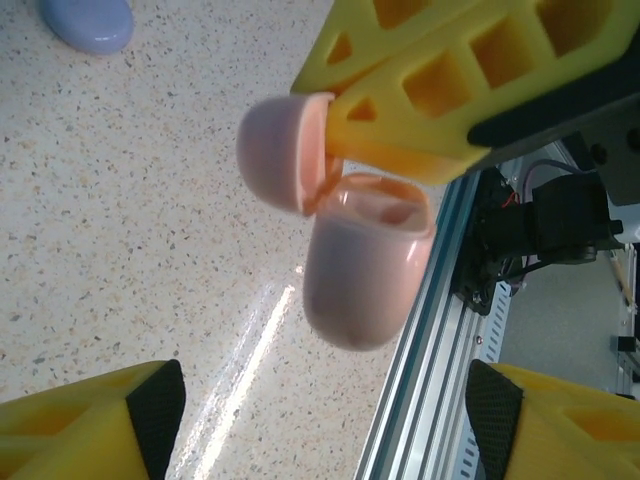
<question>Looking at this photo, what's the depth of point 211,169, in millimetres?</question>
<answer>approximately 290 millimetres</answer>
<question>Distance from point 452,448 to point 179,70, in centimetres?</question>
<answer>approximately 43.7 centimetres</answer>
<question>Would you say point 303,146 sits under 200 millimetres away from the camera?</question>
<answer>yes</answer>
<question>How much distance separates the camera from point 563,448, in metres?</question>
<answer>approximately 0.061 metres</answer>
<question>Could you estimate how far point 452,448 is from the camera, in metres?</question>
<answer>approximately 0.404 metres</answer>
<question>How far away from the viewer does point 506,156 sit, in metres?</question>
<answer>approximately 0.078 metres</answer>
